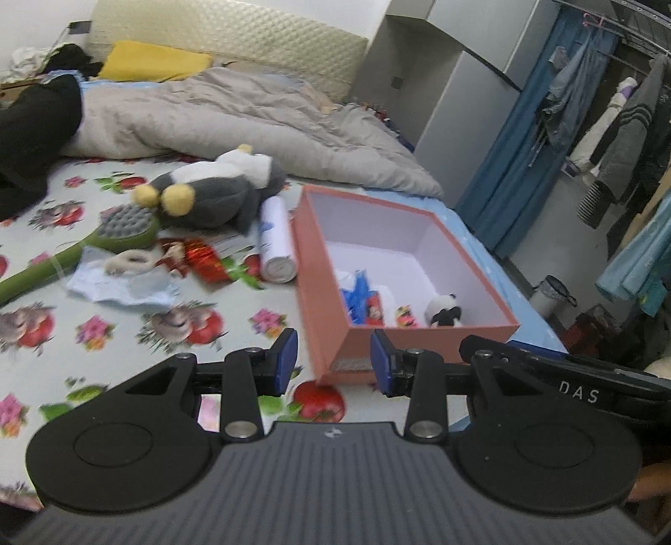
A string stretched from the floral bedsheet located at (126, 336) to the open pink box located at (323, 294) would measure 0.270 m.
A string stretched from the spot at (498, 182) to the spot at (311, 29) would measure 1.853 m.
A string stretched from the spot at (261, 497) to the spot at (545, 390) would measure 0.077 m.
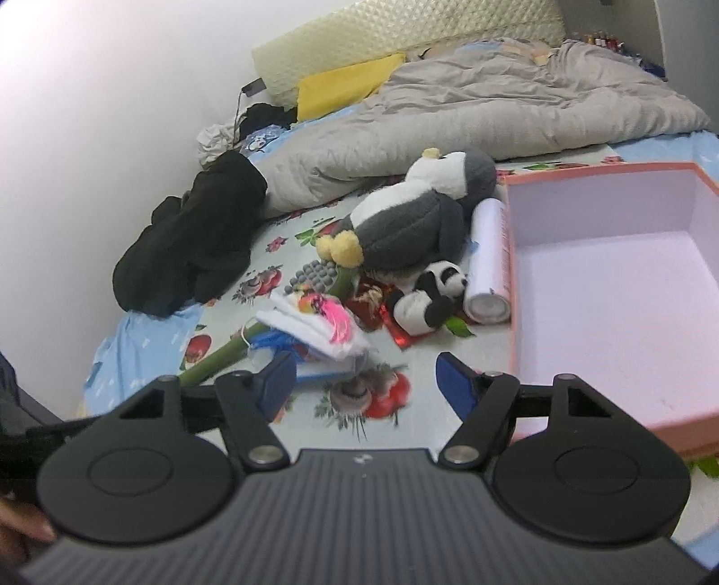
A string stretched from the yellow pillow located at (346, 85) to the spot at (349, 398) would measure 1.646 m.
A string stretched from the spot at (195, 42) to the quilted cream headboard located at (405, 26) would measure 1.371 m.
A string stretched from the spot at (570, 204) to the spot at (176, 29) would measure 2.395 m.
